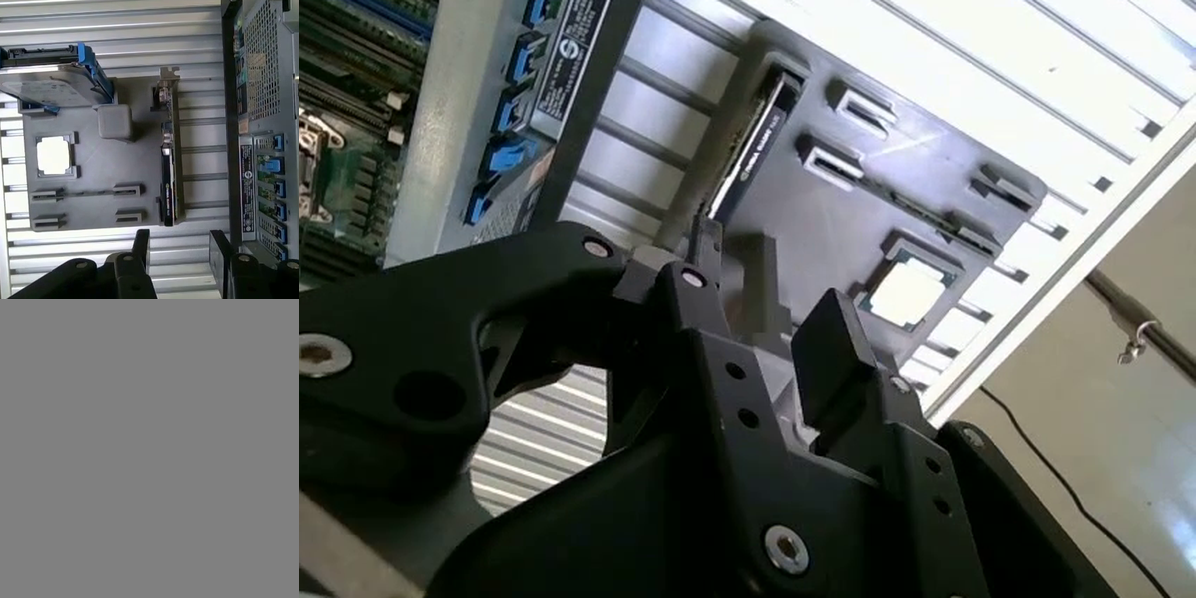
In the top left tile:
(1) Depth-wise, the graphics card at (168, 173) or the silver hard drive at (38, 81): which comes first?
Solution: The silver hard drive
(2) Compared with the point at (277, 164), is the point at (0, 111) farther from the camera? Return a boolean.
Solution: True
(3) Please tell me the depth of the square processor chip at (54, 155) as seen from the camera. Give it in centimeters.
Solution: 36.3 cm
